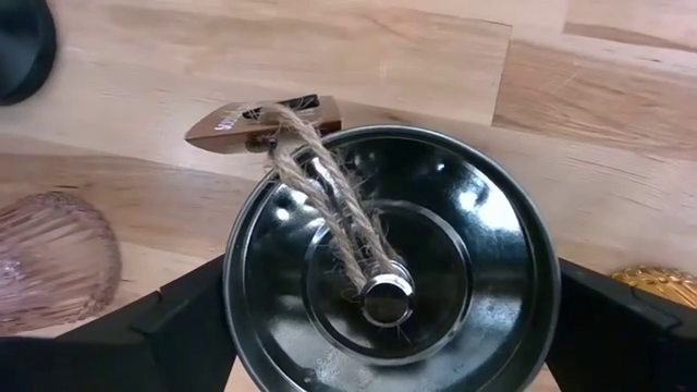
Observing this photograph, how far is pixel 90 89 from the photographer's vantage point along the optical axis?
0.588 ft

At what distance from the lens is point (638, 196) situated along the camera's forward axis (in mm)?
164

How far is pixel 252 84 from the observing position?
17.2cm

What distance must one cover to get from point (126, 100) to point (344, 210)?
155 mm

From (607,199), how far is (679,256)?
0.044 m

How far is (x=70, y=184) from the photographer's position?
0.609 feet

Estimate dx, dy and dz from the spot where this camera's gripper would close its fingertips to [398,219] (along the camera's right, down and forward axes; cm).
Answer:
(0.0, -1.3, -1.6)

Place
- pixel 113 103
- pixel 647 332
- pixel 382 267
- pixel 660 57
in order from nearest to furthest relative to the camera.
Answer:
1. pixel 647 332
2. pixel 382 267
3. pixel 660 57
4. pixel 113 103

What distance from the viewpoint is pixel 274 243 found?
9.1cm

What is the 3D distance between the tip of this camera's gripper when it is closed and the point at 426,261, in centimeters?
1.7

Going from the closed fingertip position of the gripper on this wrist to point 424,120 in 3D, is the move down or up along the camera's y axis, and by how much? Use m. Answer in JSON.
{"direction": "up", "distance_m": 0.055}

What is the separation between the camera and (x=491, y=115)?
0.164m

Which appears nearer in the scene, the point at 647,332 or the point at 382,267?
the point at 647,332

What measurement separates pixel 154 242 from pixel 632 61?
0.248 metres

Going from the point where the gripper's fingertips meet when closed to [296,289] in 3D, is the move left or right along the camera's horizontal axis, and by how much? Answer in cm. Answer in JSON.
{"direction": "left", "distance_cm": 2.7}

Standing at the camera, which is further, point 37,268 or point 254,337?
point 37,268

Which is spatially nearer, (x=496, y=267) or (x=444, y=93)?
(x=496, y=267)

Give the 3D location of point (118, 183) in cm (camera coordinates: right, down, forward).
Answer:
(-12.7, -0.8, 18.4)

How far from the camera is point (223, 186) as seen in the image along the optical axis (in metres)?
0.179

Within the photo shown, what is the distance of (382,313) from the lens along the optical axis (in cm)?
8.9

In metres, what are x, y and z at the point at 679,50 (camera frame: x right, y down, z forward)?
(0.141, -0.065, 0.156)

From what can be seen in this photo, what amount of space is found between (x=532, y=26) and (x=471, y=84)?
0.036m

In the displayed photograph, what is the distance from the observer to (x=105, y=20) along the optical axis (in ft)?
0.572

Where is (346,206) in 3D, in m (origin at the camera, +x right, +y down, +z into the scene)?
(-0.003, 0.002, 0.087)

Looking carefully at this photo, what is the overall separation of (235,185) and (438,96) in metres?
0.108

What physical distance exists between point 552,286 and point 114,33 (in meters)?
0.217

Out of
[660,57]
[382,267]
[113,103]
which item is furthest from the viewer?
[113,103]
